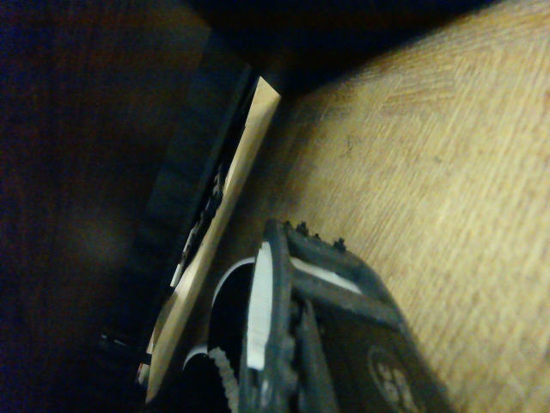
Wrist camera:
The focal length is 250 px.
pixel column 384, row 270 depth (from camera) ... 7.1 centimeters
